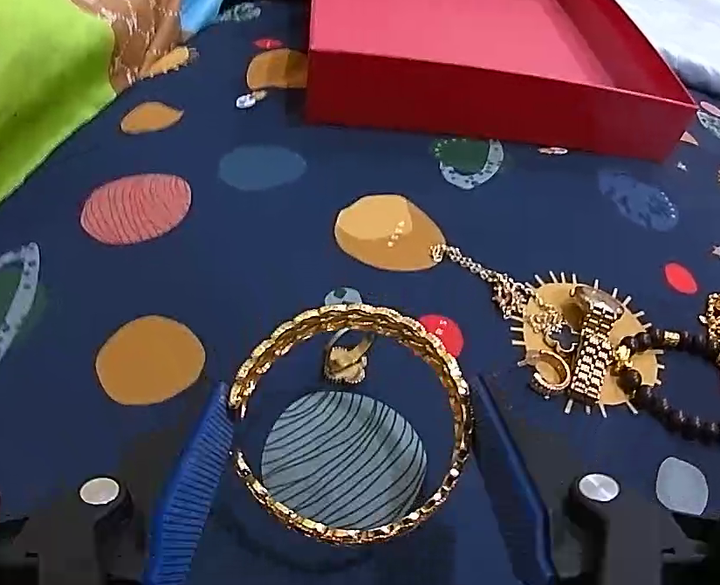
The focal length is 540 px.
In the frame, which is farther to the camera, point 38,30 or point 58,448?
point 38,30

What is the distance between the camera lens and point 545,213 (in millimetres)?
248

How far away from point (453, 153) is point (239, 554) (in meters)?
0.219

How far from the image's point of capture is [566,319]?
20.2 centimetres

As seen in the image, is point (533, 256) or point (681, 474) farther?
point (533, 256)

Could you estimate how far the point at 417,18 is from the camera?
14.38 inches

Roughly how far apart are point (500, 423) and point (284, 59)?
0.964ft

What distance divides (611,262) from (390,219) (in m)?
0.106

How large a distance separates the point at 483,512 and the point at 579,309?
0.100 metres

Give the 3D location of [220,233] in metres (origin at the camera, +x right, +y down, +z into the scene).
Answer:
(-0.055, -0.023, 0.208)

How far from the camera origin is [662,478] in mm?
155

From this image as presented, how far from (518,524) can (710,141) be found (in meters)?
0.414

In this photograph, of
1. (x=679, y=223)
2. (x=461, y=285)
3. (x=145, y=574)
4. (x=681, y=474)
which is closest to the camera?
(x=145, y=574)

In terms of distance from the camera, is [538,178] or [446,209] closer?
[446,209]

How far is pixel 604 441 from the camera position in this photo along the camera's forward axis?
16.5 cm

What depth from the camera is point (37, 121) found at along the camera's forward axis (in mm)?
224

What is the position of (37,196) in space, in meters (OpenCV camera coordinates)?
(-0.145, -0.041, 0.208)

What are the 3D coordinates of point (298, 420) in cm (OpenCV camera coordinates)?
(-1.8, 3.8, 15.7)

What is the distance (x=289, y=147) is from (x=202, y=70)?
0.109 m

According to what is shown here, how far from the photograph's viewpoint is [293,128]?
0.270 m

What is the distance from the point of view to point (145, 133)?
0.825ft

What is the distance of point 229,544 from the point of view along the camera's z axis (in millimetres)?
127

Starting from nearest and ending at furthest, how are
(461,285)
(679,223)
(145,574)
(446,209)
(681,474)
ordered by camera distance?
(145,574), (681,474), (461,285), (446,209), (679,223)
